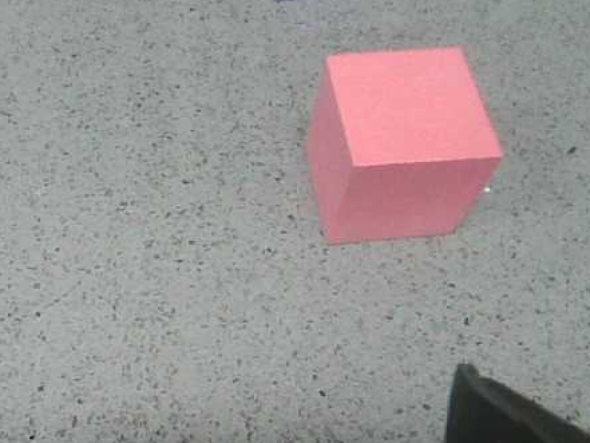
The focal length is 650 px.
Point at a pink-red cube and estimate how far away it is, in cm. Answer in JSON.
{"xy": [403, 146], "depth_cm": 25.6}
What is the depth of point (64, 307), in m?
0.281
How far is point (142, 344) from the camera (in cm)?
27.4
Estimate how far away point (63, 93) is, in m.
0.339
